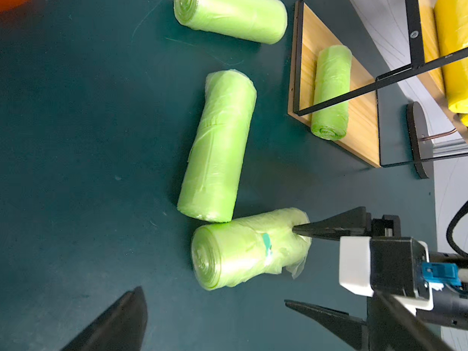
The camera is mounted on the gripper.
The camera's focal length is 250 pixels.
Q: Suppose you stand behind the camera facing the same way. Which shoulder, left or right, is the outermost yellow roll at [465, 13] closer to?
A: right
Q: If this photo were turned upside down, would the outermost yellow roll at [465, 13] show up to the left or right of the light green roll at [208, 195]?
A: left
